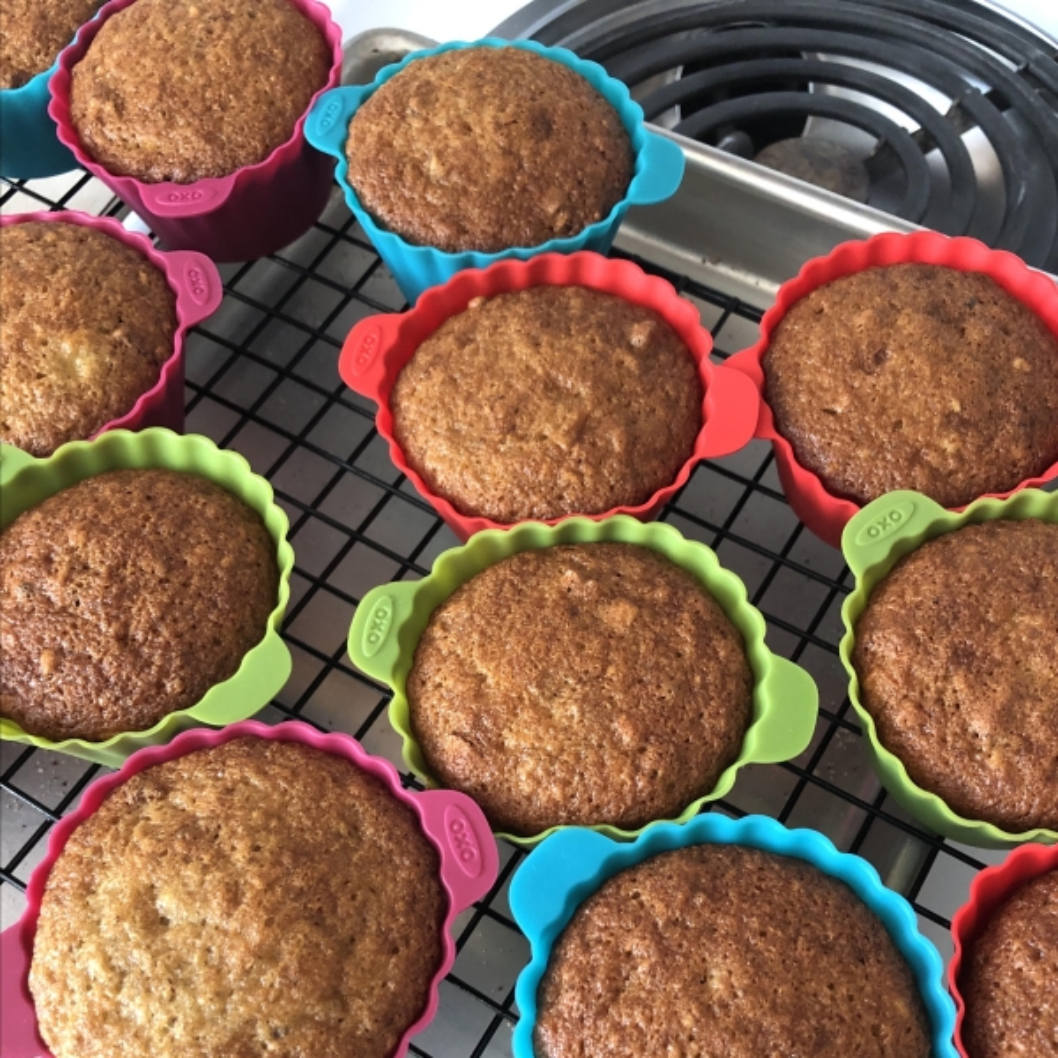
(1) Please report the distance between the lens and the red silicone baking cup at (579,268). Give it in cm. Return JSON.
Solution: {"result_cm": 37.3}
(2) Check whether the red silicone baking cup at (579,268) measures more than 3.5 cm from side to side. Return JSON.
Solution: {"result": true}
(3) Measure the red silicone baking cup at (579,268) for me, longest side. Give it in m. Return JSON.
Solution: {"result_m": 0.088}
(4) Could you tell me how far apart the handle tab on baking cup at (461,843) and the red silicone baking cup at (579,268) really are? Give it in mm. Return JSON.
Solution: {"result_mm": 136}
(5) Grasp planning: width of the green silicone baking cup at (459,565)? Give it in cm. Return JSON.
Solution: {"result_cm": 6.3}
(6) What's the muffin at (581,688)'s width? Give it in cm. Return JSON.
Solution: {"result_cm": 6.6}
